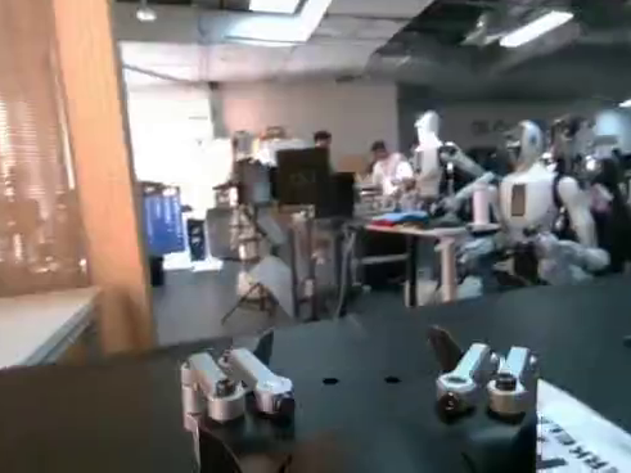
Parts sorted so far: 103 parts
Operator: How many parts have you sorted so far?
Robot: 103 parts
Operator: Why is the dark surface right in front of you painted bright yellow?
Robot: It isn't yellow; the surface in front of you is dark, close to black.
Operator: Which is closer to where the photo was taken from, the surface at (431, 355) or the shirt at (605, 444)?
Robot: The shirt at (605, 444)
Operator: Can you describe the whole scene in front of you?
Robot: I see a busy indoor workspace with a dark surface and a pair of metal gripper parts in the foreground. White humanoid robots stand on the right, and people are near a cluttered table further back. A wooden post stands on the left, with bright light coming in behind it.
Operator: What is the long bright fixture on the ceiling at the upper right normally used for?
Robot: It is normally used to light up the room.
